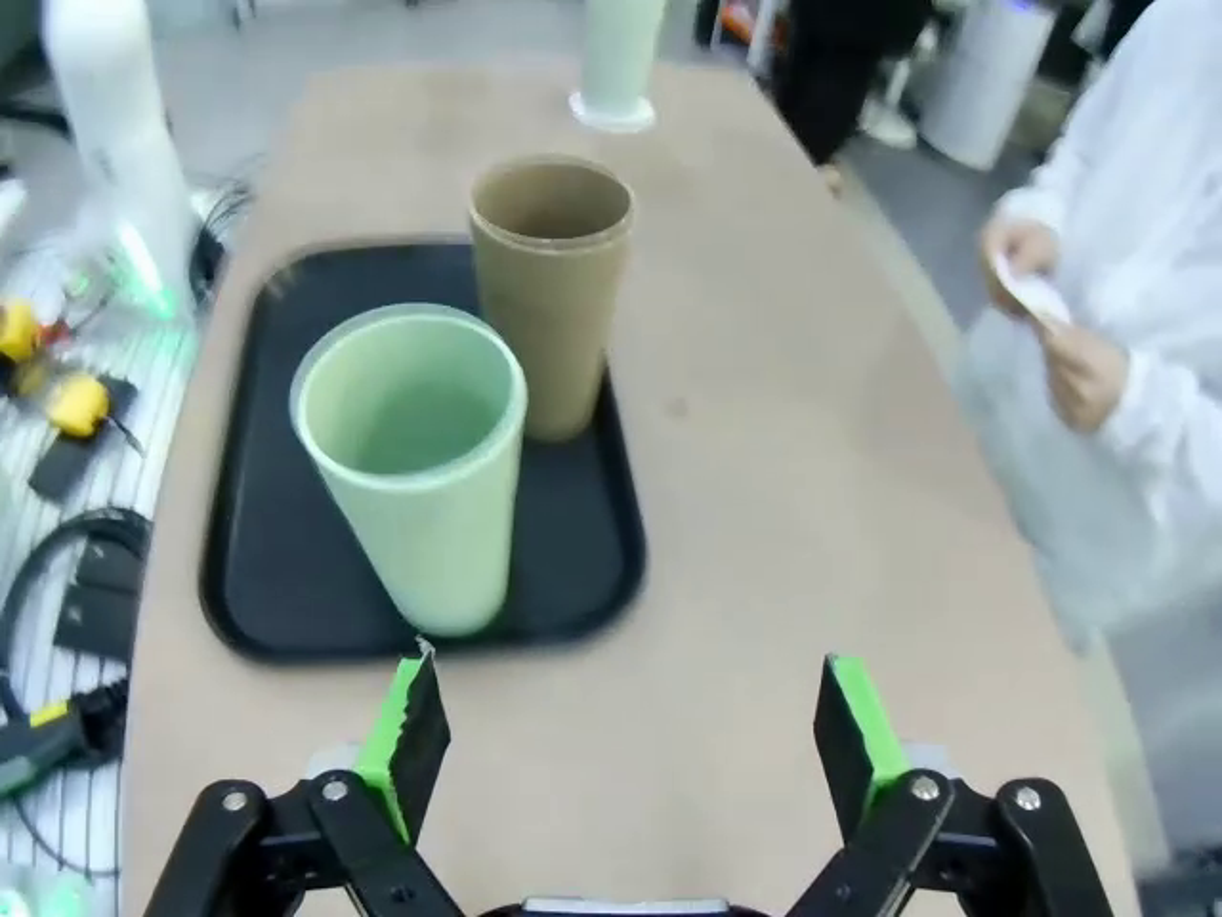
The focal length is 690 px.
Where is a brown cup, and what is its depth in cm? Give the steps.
Pixel: (548, 214)
Edges: (480, 298), (615, 298)
Apparent size = 615 - 480 = 135 px
Physical size ~ 7.2 cm
Depth = focal length * physical size / apparent size = 690 * 7.2 / 135 = 36.8 cm
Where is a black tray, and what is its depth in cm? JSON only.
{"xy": [291, 591], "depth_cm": 36.7}
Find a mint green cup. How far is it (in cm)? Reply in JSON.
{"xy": [409, 396], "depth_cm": 30.3}
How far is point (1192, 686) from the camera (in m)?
1.372
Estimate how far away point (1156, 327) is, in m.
0.456
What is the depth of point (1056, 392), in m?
0.482
